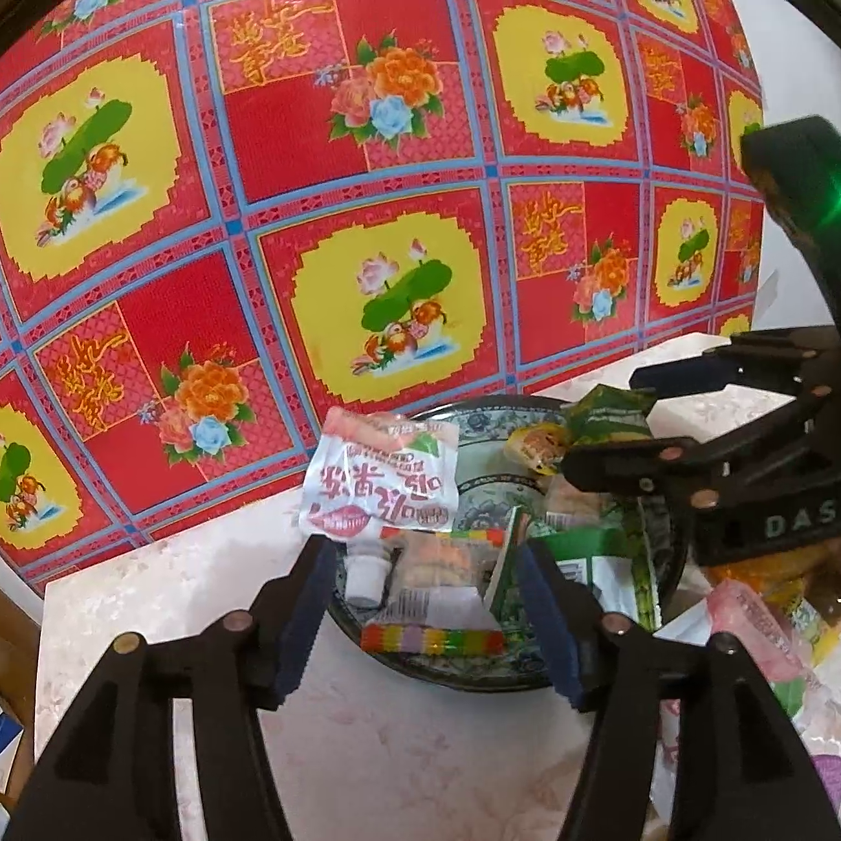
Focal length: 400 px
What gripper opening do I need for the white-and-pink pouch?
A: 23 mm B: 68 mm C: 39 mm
B
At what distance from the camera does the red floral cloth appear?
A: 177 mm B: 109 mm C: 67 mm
A
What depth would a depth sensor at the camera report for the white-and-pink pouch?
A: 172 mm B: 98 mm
A
